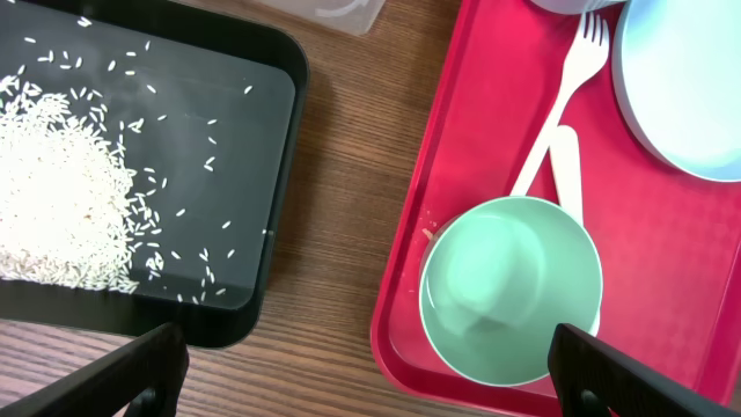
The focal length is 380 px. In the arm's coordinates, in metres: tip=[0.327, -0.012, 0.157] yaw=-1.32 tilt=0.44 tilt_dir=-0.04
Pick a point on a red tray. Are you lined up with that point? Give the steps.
Red tray: pixel (662, 216)
Going straight down, the gripper lands at: (337, 249)
Gap right in the picture ≈ 0.257 m
Gap up in the picture ≈ 0.024 m
Picture right, in the arm's axes = (cos(yaw), sin(yaw)) = (cos(-1.32), sin(-1.32)) = (0.248, -0.969)
Picture up, in the arm's axes = (-sin(yaw), cos(yaw)) = (0.969, 0.248)
Move = gap right × picture right + gap up × picture up = 0.257 × (0.248, -0.969) + 0.024 × (0.969, 0.248) = (0.087, -0.243) m
Target = tip + move = (0.327, -0.012) + (0.087, -0.243) = (0.414, -0.255) m
Length of the move = √(0.087² + (-0.243)²) = 0.258 m
Lined up (within 0.02 m)? 0.258 ≥ 0.02, so no
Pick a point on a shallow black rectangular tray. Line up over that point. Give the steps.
Shallow black rectangular tray: pixel (217, 323)
Going straight down, the gripper lands at: (337, 249)
Gap right in the picture ≈ -0.078 m
Gap up in the picture ≈ -0.045 m
Picture right, in the arm's axes = (cos(yaw), sin(yaw)) = (cos(-1.32), sin(-1.32)) = (0.248, -0.969)
Picture up, in the arm's axes = (-sin(yaw), cos(yaw)) = (0.969, 0.248)
Move = gap right × picture right + gap up × picture up = -0.078 × (0.248, -0.969) + (-0.045) × (0.969, 0.248) = (-0.063, 0.064) m
Target = tip + move = (0.327, -0.012) + (-0.063, 0.064) = (0.264, 0.052) m
Length of the move = √((-0.063)² + 0.064²) = 0.090 m
Lined up already (within 0.02 m)? 0.090 ≥ 0.02, so no
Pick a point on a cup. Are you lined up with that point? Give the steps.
Cup: pixel (511, 283)
Going straight down, the gripper lands at: (337, 249)
Gap right in the picture ≈ 0.127 m
Gap up in the picture ≈ -0.025 m
Picture right, in the arm's axes = (cos(yaw), sin(yaw)) = (cos(-1.32), sin(-1.32)) = (0.248, -0.969)
Picture up, in the arm's axes = (-sin(yaw), cos(yaw)) = (0.969, 0.248)
Move = gap right × picture right + gap up × picture up = 0.127 × (0.248, -0.969) + (-0.025) × (0.969, 0.248) = (0.007, -0.129) m
Target = tip + move = (0.327, -0.012) + (0.007, -0.129) = (0.334, -0.141) m
Length of the move = √(0.007² + (-0.129)²) = 0.129 m
Lined up (within 0.02 m)? 0.129 ≥ 0.02, so no
